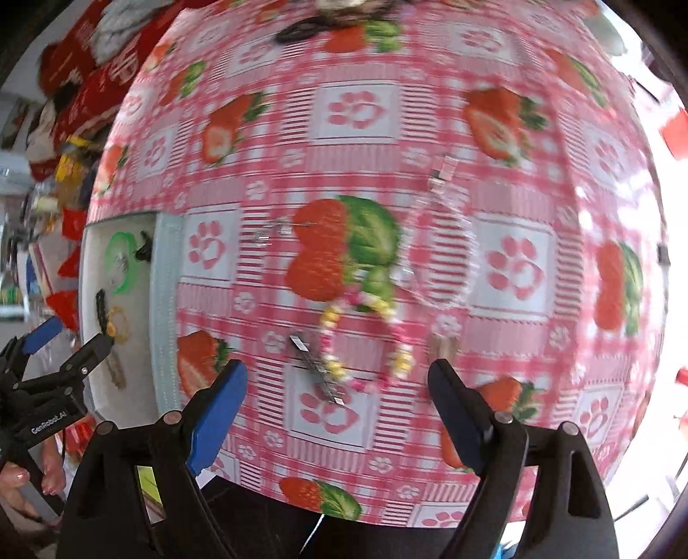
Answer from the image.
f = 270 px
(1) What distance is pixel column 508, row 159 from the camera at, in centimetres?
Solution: 15.4 cm
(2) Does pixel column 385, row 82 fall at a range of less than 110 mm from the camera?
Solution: no
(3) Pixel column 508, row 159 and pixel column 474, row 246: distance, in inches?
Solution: 3.2 in
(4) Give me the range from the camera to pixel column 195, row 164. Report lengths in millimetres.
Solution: 225 mm
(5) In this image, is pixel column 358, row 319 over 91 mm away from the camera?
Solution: yes
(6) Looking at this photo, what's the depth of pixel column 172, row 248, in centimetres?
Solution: 21.7 cm
